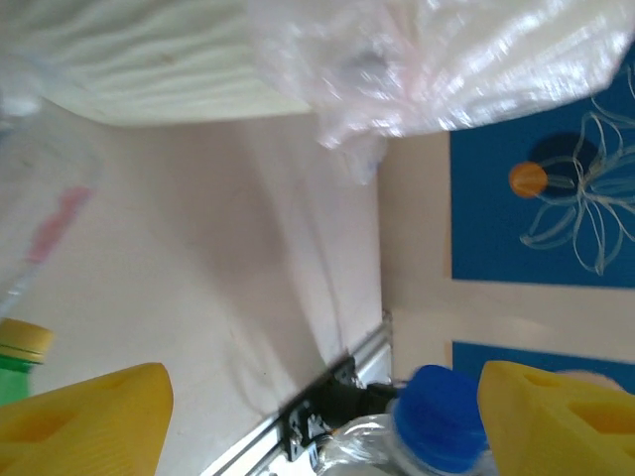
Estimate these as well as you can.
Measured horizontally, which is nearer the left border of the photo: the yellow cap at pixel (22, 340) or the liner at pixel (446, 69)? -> the yellow cap
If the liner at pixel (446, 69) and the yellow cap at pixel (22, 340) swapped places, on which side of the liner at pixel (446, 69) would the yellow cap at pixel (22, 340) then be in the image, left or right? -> right
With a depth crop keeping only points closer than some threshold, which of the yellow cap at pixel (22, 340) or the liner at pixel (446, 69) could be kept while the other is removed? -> the liner
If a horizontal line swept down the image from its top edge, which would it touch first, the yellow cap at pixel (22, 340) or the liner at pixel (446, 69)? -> the liner
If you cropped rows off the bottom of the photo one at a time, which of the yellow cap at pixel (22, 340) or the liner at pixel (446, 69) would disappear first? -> the yellow cap
